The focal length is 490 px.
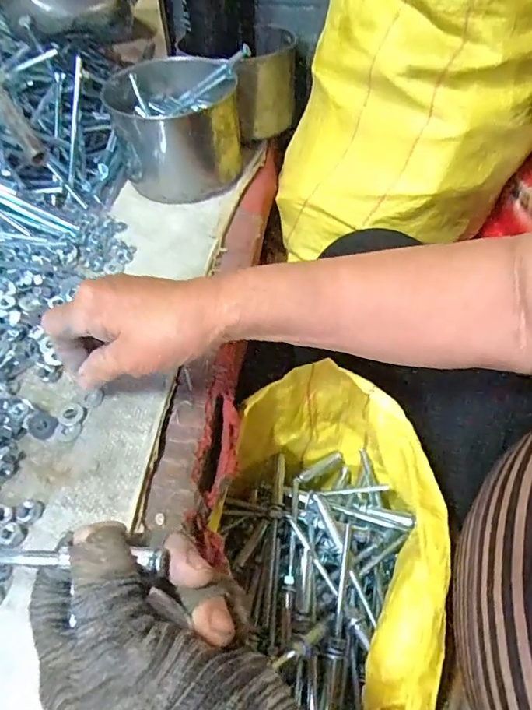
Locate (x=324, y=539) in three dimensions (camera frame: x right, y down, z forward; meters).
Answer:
(0.053, 0.167, 0.445)

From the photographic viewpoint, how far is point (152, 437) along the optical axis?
0.33m

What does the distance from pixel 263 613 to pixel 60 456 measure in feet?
0.73

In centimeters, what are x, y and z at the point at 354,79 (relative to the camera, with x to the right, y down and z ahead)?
(8.4, -26.1, 46.3)

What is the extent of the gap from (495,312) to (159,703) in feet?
0.91

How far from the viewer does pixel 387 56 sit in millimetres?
429

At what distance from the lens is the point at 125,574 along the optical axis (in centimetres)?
20.0

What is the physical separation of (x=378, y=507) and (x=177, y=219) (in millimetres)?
342

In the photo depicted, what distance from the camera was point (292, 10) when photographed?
560mm

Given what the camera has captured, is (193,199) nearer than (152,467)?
No

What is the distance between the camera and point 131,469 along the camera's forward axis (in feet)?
1.05

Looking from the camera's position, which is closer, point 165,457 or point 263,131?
point 165,457

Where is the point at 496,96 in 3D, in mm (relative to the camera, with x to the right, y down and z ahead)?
(205, -229, 434)

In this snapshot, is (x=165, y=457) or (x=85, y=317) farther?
(x=165, y=457)

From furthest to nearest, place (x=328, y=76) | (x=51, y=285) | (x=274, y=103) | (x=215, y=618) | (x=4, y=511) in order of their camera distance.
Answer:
(x=274, y=103), (x=328, y=76), (x=51, y=285), (x=4, y=511), (x=215, y=618)

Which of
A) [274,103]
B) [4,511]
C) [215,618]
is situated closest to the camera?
[215,618]

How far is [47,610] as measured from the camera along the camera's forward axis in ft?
0.70

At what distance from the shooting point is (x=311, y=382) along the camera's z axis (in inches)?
16.83

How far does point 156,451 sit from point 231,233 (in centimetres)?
23.1

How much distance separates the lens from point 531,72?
17.03 inches

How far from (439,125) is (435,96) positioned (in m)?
0.02

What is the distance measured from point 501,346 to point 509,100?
257 millimetres

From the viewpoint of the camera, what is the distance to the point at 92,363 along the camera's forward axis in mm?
329
